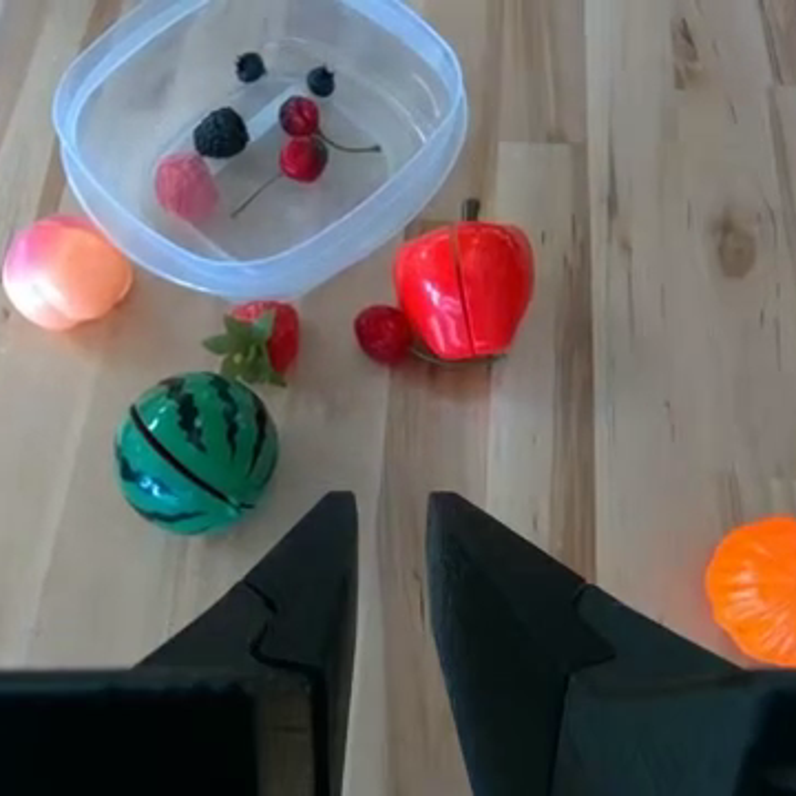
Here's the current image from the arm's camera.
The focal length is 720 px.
Q1. Should the camera swing right or left to bring the strawberry at pixel (257,346) toward the centre of the view?
[A] left
[B] right
A1. [A] left

Q2. A person stands in front of the camera, facing it. Which of their hands, left or right, is nearer to the striped green ball?
[A] right
[B] left
A2. [A] right

